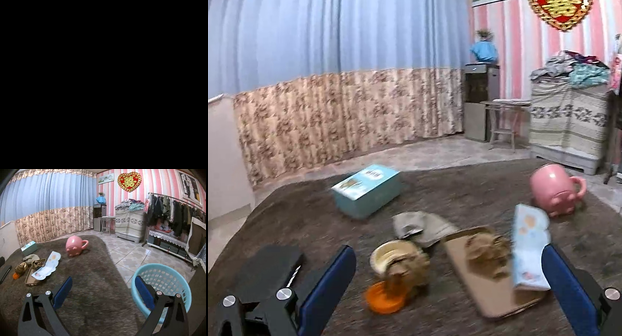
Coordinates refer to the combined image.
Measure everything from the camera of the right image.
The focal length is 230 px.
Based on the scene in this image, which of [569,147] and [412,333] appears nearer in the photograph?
[412,333]

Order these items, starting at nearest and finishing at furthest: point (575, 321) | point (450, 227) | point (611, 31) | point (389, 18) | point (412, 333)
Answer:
point (575, 321), point (412, 333), point (450, 227), point (611, 31), point (389, 18)

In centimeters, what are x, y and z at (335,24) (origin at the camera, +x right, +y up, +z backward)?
(-89.2, 152.4, -196.2)

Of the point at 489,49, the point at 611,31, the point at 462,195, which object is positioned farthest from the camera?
the point at 489,49

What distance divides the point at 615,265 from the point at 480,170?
0.350m

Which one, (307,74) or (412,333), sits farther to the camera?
(307,74)

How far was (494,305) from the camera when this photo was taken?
192 millimetres

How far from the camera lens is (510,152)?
7.690 ft

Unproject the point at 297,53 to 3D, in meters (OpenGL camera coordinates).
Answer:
(-1.210, 1.149, -1.849)

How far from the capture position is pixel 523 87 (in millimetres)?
2476

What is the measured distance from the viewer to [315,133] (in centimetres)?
220.6

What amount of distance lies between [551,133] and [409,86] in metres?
1.703

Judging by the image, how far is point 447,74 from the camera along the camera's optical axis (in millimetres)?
2839

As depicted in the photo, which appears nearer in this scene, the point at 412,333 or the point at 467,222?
the point at 412,333

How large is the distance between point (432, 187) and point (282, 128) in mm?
2122

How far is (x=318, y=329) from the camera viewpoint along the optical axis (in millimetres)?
64

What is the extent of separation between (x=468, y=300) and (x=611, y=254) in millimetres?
215

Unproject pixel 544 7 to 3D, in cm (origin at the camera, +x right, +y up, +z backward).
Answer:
(141.9, 196.4, -185.8)

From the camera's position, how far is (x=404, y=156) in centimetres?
247.0

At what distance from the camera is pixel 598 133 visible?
1484 millimetres

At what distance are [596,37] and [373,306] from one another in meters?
2.751

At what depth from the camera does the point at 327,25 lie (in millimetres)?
1905

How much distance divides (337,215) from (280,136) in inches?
81.72
